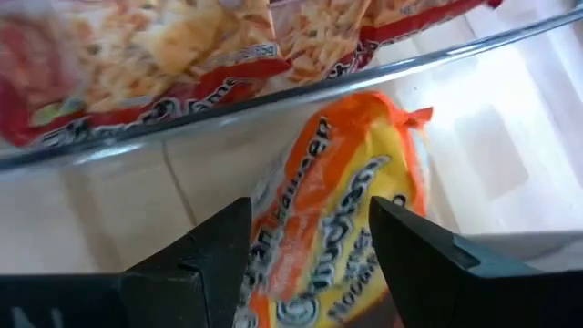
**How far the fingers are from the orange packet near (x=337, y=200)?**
Roughly 0.8 cm.

